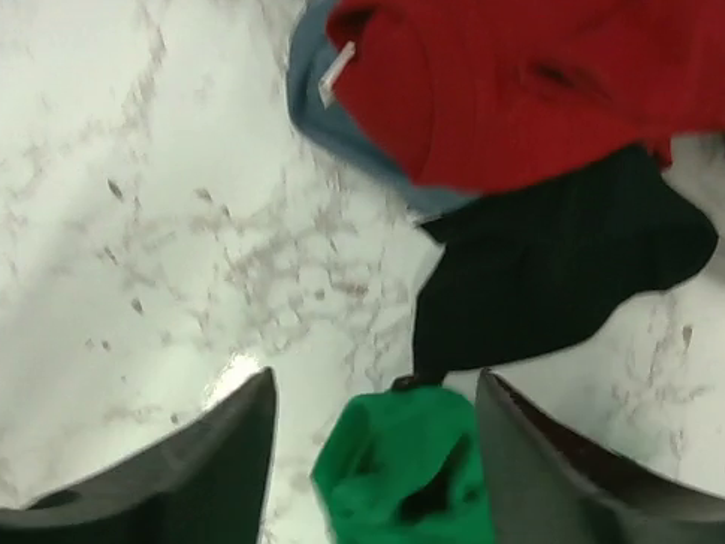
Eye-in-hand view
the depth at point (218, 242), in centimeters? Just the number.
42.0
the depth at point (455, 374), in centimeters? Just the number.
39.2
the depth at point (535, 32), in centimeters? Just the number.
29.1
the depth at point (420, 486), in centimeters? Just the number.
33.5
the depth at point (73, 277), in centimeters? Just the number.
41.6
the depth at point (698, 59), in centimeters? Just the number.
30.3
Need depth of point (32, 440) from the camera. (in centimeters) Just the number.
38.9
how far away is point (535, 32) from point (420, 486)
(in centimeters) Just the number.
25.3
